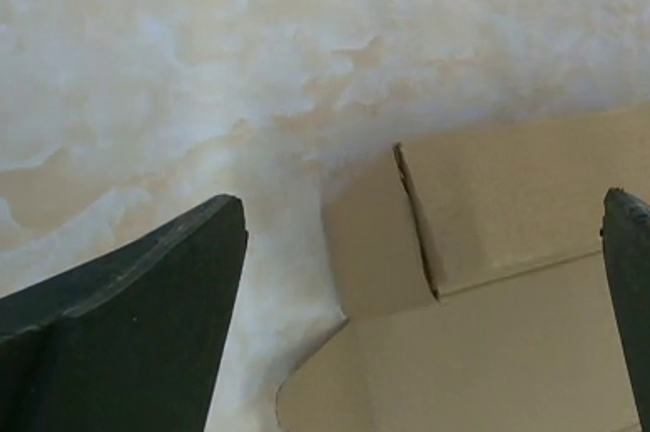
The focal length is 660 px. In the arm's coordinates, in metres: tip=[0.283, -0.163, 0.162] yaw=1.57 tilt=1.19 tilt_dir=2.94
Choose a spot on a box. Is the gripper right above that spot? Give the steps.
Box: at (468, 399)
Going straight down, the gripper lands at: (271, 253)
Error right in the picture ≈ 0.095 m
Error up in the picture ≈ -0.063 m
Picture right, in the arm's axes = (cos(yaw), sin(yaw)) = (cos(1.57), sin(1.57)) = (0.001, 1.000)
Picture up, in the arm's axes = (-sin(yaw), cos(yaw)) = (-1.000, 0.001)
Move = error right * picture right + error up * picture up = 0.095 * (0.001, 1.000) + (-0.063) * (-1.000, 0.001) = (0.063, 0.095) m
New position = tip + move = (0.283, -0.163) + (0.063, 0.095) = (0.346, -0.068) m
Length of the move = sqrt(0.063^2 + 0.095^2) = 0.114 m
Lined up (within 0.02 m)? 0.114 >= 0.02, so no
